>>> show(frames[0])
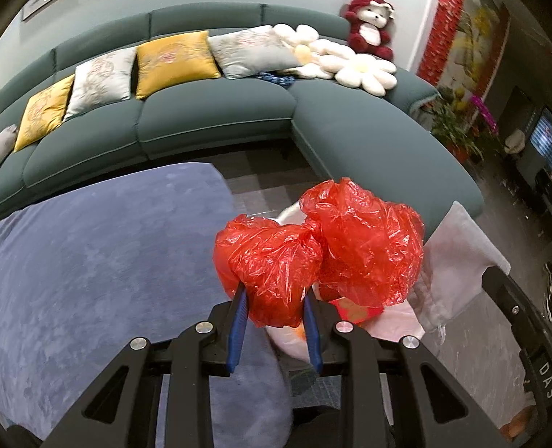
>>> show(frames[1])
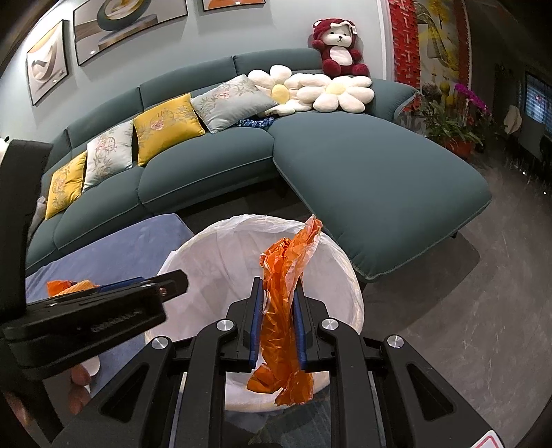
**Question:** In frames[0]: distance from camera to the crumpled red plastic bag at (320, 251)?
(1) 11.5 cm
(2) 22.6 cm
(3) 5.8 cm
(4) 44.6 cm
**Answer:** (1)

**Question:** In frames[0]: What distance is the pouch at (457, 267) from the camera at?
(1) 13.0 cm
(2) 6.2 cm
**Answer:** (1)

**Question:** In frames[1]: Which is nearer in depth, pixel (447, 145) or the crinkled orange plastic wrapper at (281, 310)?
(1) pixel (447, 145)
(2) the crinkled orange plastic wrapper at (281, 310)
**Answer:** (2)

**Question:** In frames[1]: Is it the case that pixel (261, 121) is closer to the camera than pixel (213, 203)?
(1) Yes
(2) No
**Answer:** (1)

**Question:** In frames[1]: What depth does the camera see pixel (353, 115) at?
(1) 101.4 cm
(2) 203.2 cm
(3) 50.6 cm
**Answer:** (1)

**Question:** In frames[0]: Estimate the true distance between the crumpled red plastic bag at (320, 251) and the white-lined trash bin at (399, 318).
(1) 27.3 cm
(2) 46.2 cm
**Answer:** (1)

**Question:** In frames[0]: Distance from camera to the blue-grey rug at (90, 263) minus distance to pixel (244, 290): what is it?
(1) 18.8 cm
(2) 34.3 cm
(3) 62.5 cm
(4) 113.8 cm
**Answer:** (1)

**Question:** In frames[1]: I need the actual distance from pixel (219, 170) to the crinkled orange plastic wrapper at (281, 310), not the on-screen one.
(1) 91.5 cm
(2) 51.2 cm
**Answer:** (1)

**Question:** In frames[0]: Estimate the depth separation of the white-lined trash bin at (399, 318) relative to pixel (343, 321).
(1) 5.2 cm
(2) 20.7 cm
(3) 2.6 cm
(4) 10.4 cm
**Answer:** (2)

